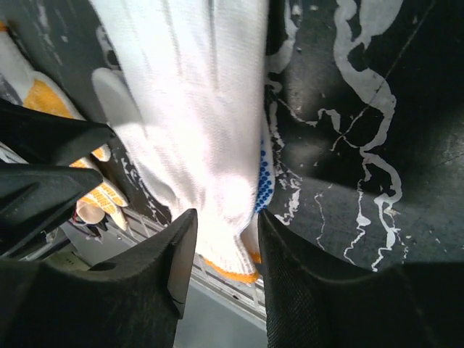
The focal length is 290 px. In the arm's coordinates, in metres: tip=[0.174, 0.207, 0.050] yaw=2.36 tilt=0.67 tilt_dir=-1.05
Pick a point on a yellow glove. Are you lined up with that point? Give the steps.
Yellow glove: pixel (39, 93)
Spot straight below the gripper: (254, 189)
Gap right in the picture ≈ -0.273 m
Gap up in the picture ≈ -0.015 m, after correcting for the viewing angle (in raw pixels, the point is above the landing spot)
Picture right, in the arm's axes = (cos(yaw), sin(yaw)) = (cos(2.36), sin(2.36)) = (-0.710, 0.704)
Picture up, in the arm's axes = (-sin(yaw), cos(yaw)) = (-0.704, -0.710)
Move = gap right × picture right + gap up × picture up = -0.273 × (-0.710, 0.704) + (-0.015) × (-0.704, -0.710) = (0.204, -0.182) m
New position = tip + move = (0.174, 0.207) + (0.204, -0.182) = (0.378, 0.025) m
Length of the move = √(0.204² + (-0.182)²) = 0.273 m
Lined up (within 0.02 m)? 0.273 ≥ 0.02, so no
